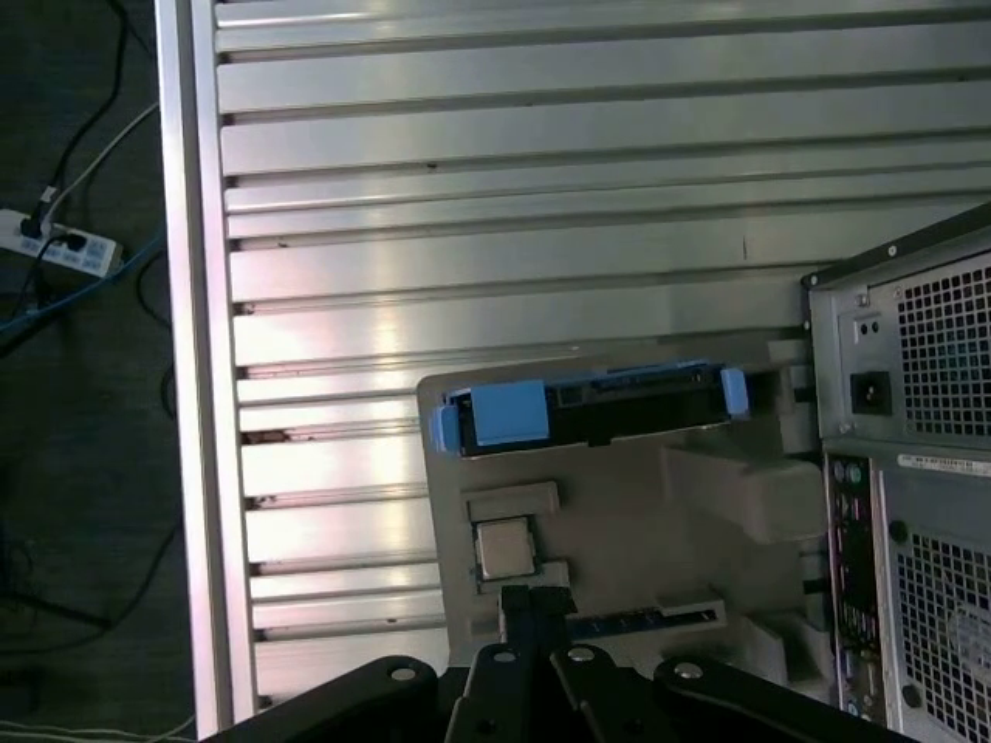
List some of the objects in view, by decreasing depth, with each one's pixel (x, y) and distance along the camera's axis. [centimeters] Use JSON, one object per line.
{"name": "black cable", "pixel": [166, 383], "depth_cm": 119.5}
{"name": "white power strip", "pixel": [98, 256], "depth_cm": 118.3}
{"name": "black cable", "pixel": [31, 226], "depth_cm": 117.7}
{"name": "silver computer case", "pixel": [900, 330], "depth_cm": 31.8}

